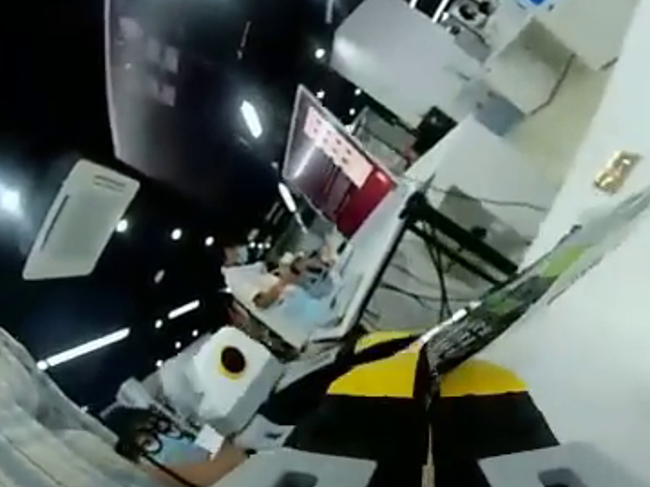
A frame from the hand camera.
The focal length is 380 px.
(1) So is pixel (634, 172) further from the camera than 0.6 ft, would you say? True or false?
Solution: true
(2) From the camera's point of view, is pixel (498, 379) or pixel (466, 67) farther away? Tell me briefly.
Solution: Pixel (466, 67) is the farther one.
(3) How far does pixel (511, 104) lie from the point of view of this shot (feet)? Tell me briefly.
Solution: It's about 11.7 ft away.
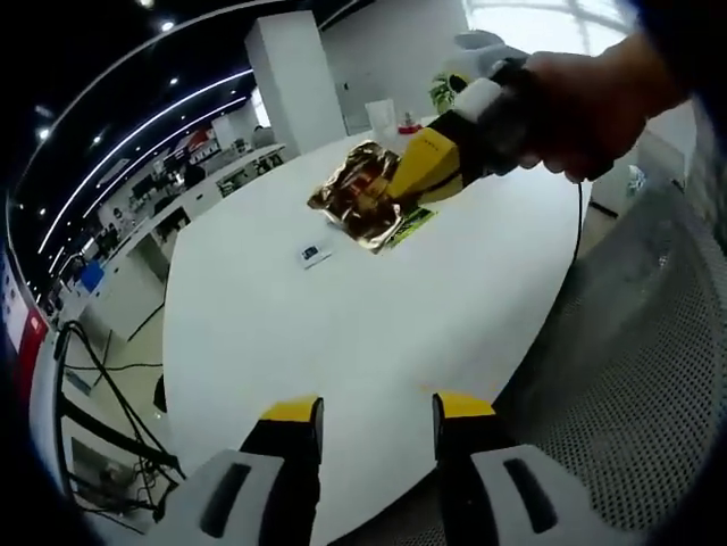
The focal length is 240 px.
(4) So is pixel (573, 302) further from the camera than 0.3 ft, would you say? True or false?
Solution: true
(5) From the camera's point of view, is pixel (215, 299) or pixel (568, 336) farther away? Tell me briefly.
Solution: Pixel (215, 299) is the farther one.
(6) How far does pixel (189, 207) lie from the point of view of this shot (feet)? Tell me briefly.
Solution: It's about 5.3 ft away.
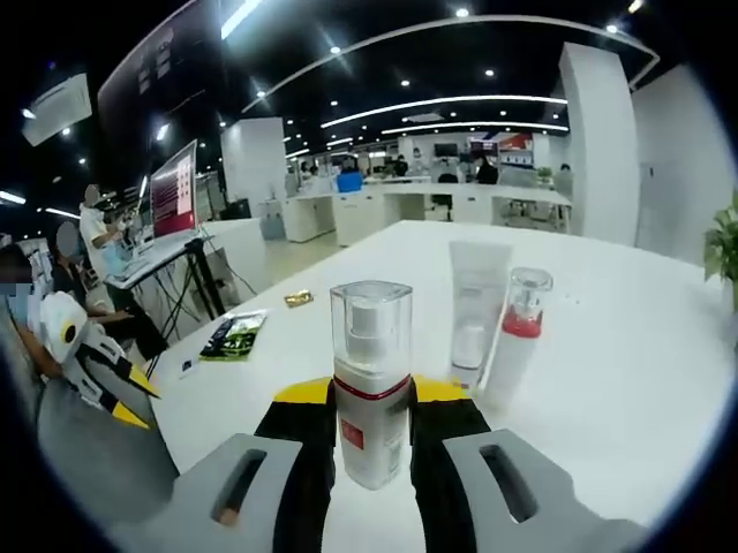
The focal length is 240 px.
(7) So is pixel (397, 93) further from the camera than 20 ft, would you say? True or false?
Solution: false
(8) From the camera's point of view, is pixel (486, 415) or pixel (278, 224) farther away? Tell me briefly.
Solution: Pixel (278, 224) is the farther one.
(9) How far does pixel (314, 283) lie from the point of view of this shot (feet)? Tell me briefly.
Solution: It's about 2.0 ft away.
